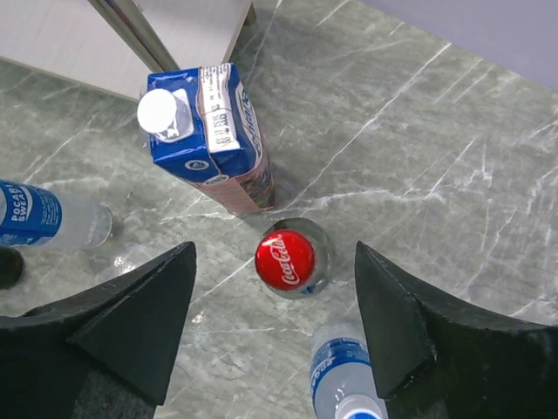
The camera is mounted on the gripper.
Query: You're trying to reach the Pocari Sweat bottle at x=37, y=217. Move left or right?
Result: left
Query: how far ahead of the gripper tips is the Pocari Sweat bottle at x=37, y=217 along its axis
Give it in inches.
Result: 4.7
